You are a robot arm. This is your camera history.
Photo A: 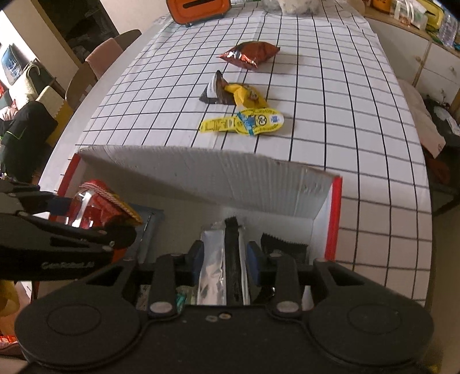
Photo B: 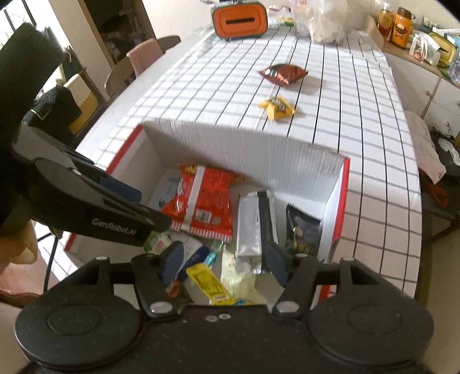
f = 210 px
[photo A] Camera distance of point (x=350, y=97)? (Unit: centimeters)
Approx. 28.5 cm.
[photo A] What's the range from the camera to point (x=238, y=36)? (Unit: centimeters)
Approx. 42.7 cm.
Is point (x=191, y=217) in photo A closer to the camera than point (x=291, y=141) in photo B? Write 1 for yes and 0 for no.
0
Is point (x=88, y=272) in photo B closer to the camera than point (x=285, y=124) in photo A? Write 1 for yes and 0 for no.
1
